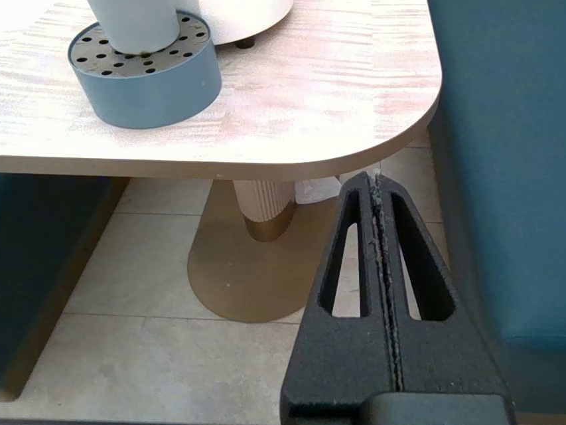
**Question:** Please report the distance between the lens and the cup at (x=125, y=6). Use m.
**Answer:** 0.344 m.

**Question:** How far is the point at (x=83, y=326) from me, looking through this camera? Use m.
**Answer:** 1.091 m.

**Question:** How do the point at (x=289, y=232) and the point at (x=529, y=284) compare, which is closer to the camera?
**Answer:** The point at (x=529, y=284).

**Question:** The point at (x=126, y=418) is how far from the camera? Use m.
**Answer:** 0.954 m.

